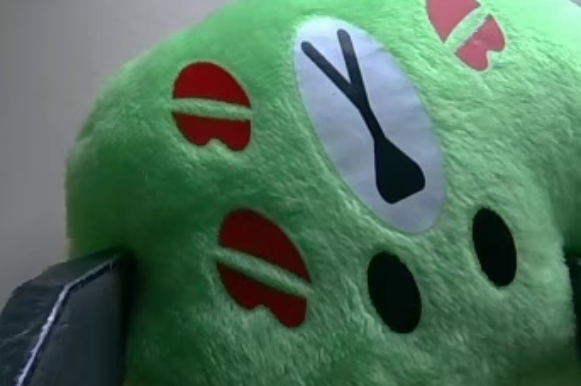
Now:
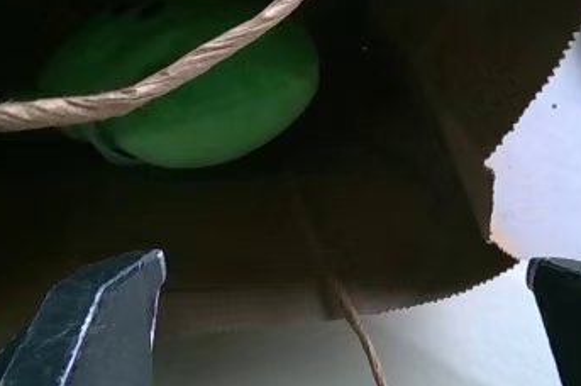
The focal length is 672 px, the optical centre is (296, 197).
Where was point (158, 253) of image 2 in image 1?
on the gripper
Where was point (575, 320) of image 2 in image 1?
on the gripper
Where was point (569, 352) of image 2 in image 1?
on the gripper
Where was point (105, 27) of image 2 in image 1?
out of view
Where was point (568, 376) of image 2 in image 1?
on the gripper
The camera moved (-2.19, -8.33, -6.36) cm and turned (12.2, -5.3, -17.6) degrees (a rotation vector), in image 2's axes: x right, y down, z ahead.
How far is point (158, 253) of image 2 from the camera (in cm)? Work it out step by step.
Same point in image 1: it moves with the camera, so can't triangulate
Estimated depth ≈ 9.7 cm
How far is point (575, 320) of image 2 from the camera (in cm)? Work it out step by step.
Same point in image 1: it moves with the camera, so can't triangulate
Estimated depth ≈ 9.0 cm
